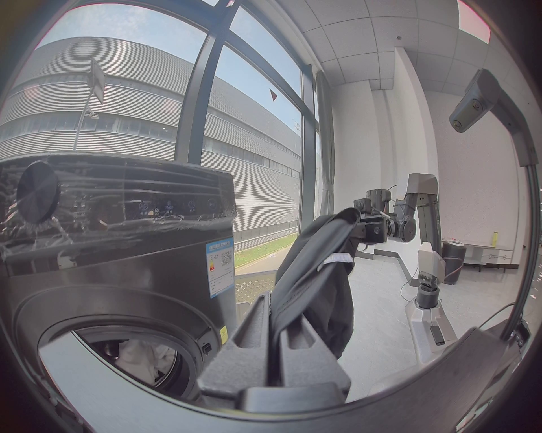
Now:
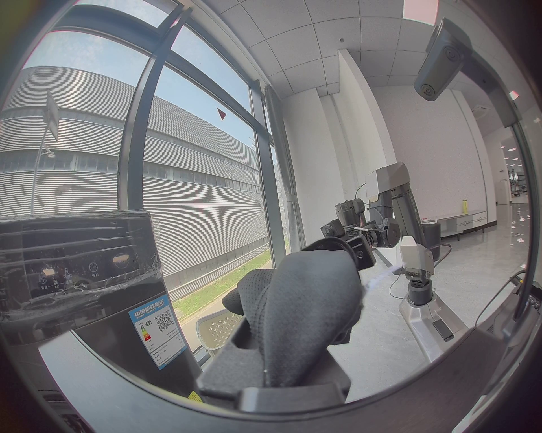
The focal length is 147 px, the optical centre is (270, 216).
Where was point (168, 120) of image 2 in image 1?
[225, 97]
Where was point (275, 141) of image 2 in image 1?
[321, 128]
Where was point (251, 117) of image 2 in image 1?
[300, 101]
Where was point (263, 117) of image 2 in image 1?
[312, 102]
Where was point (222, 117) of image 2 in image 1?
[273, 99]
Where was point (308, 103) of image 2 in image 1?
[358, 95]
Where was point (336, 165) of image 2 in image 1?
[377, 163]
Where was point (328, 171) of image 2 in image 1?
[369, 168]
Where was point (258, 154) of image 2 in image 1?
[302, 140]
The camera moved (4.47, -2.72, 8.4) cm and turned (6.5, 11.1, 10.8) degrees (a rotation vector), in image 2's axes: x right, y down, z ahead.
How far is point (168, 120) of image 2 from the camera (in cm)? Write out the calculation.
Match in image 1: (225, 97)
Lens distortion: too large to triangulate
Estimated depth ≈ 68.0 cm
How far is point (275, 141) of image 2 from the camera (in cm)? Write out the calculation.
Match in image 1: (321, 128)
Lens distortion: too large to triangulate
Estimated depth ≈ 198.9 cm
